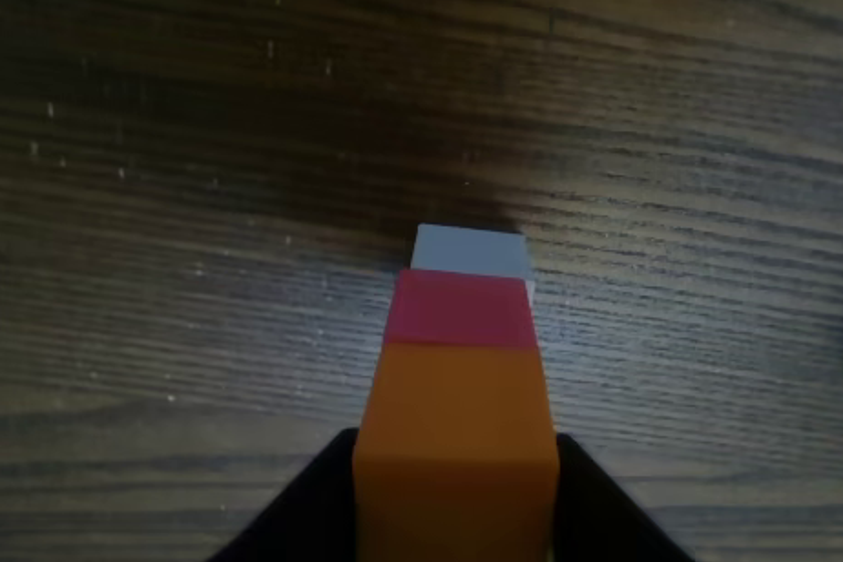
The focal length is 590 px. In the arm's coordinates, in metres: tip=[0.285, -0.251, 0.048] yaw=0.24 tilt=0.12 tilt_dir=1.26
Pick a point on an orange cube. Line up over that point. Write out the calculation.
Orange cube: pixel (457, 411)
Going straight down, the gripper lands at: (450, 468)
Error right in the picture: about 0.001 m
Error up in the picture: about 0.017 m
Picture right, in the arm's axes = (cos(yaw), sin(yaw)) = (cos(0.24), sin(0.24)) = (0.971, 0.238)
Picture up, in the arm's axes = (-sin(yaw), cos(yaw)) = (-0.238, 0.971)
Move = error right * picture right + error up * picture up = 0.001 * (0.971, 0.238) + 0.017 * (-0.238, 0.971) = (-0.003, 0.017) m
New position = tip + move = (0.285, -0.251) + (-0.003, 0.017) = (0.282, -0.234) m
Distance to move = sqrt((-0.003)^2 + 0.017^2) = 0.017 m
Lined up to begin with (within 0.02 m)? 0.017 < 0.02, so yes
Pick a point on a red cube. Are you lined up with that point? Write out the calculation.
Red cube: pixel (462, 311)
Going straight down, the gripper lands at: (450, 468)
Error right in the picture: about 0.003 m
Error up in the picture: about 0.020 m
Picture right, in the arm's axes = (cos(yaw), sin(yaw)) = (cos(0.24), sin(0.24)) = (0.971, 0.238)
Picture up, in the arm's axes = (-sin(yaw), cos(yaw)) = (-0.238, 0.971)
Move = error right * picture right + error up * picture up = 0.003 * (0.971, 0.238) + 0.020 * (-0.238, 0.971) = (-0.002, 0.020) m
New position = tip + move = (0.285, -0.251) + (-0.002, 0.020) = (0.283, -0.231) m
Distance to move = sqrt((-0.002)^2 + 0.020^2) = 0.02010 m
Lined up (within 0.02 m)? 0.02010 >= 0.02, so no
